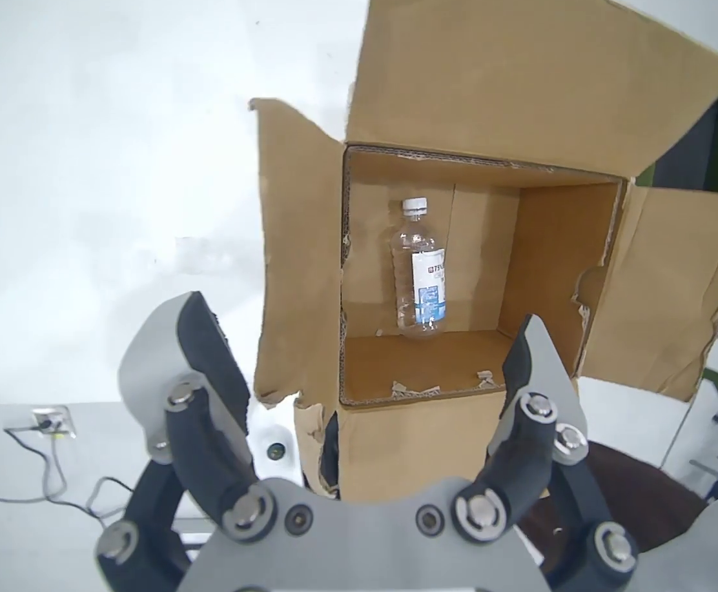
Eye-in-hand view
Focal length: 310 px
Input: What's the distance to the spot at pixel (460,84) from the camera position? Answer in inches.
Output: Roughly 7.9in.
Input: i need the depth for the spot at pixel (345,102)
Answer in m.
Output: About 0.368m from the camera.
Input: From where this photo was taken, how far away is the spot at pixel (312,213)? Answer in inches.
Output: Somewhere near 7.0in.
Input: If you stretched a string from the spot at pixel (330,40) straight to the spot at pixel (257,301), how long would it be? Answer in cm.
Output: ~32.3cm
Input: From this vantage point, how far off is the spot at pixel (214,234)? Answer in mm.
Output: Depth: 375mm.
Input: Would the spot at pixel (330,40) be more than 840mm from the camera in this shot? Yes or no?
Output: no
